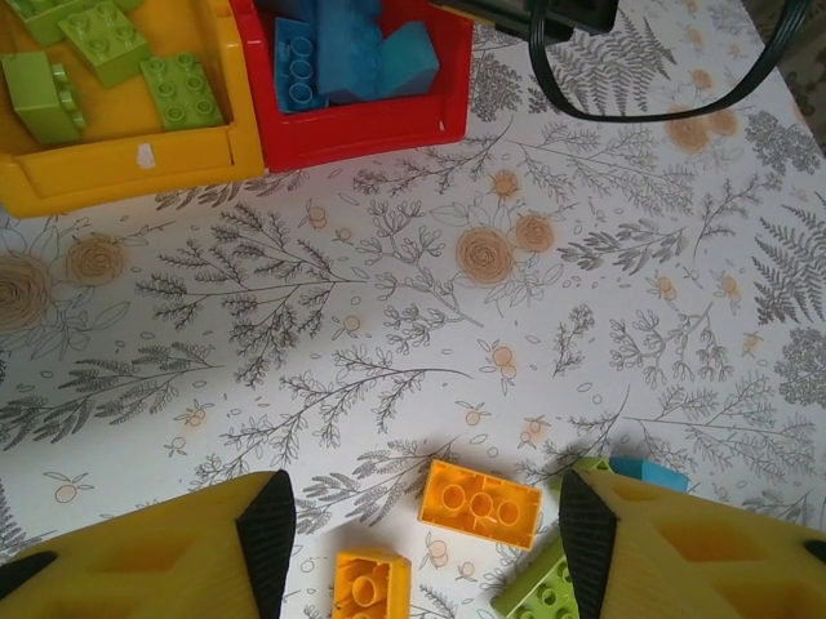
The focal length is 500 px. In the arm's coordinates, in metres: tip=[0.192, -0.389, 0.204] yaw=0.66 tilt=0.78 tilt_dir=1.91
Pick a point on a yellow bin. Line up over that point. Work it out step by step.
Yellow bin: at (124, 157)
Spot straight below the gripper: (321, 469)
Error right in the picture: about -0.104 m
Error up in the picture: about 0.145 m
Picture right, in the arm's axes = (cos(yaw), sin(yaw)) = (cos(0.66), sin(0.66)) = (0.790, 0.613)
Picture up, in the arm's axes = (-sin(yaw), cos(yaw)) = (-0.613, 0.790)
Move = error right * picture right + error up * picture up = -0.104 * (0.790, 0.613) + 0.145 * (-0.613, 0.790) = (-0.171, 0.051) m
Goal = tip + move = (0.192, -0.389) + (-0.171, 0.051) = (0.021, -0.338) m
Length of the move = sqrt((-0.171)^2 + 0.051^2) = 0.178 m
Lined up to begin with (within 0.02 m)? 0.178 >= 0.02, so no
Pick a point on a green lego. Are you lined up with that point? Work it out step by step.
Green lego: at (41, 90)
Spot straight below the gripper: (321, 469)
Error right in the picture: about -0.146 m
Error up in the picture: about 0.179 m
Picture right, in the arm's axes = (cos(yaw), sin(yaw)) = (cos(0.66), sin(0.66)) = (0.790, 0.613)
Picture up, in the arm's axes = (-sin(yaw), cos(yaw)) = (-0.613, 0.790)
Move = error right * picture right + error up * picture up = -0.146 * (0.790, 0.613) + 0.179 * (-0.613, 0.790) = (-0.225, 0.052) m
Goal = tip + move = (0.192, -0.389) + (-0.225, 0.052) = (-0.033, -0.337) m
Length of the move = sqrt((-0.225)^2 + 0.052^2) = 0.231 m
Lined up (within 0.02 m)? 0.231 >= 0.02, so no
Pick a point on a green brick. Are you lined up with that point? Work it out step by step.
Green brick: at (176, 80)
Spot straight below the gripper: (321, 469)
Error right in the picture: about -0.093 m
Error up in the picture: about 0.214 m
Picture right, in the arm's axes = (cos(yaw), sin(yaw)) = (cos(0.66), sin(0.66)) = (0.790, 0.613)
Picture up, in the arm's axes = (-sin(yaw), cos(yaw)) = (-0.613, 0.790)
Move = error right * picture right + error up * picture up = -0.093 * (0.790, 0.613) + 0.214 * (-0.613, 0.790) = (-0.205, 0.112) m
Goal = tip + move = (0.192, -0.389) + (-0.205, 0.112) = (-0.013, -0.277) m
Length of the move = sqrt((-0.205)^2 + 0.112^2) = 0.234 m
Lined up (within 0.02 m)? 0.234 >= 0.02, so no
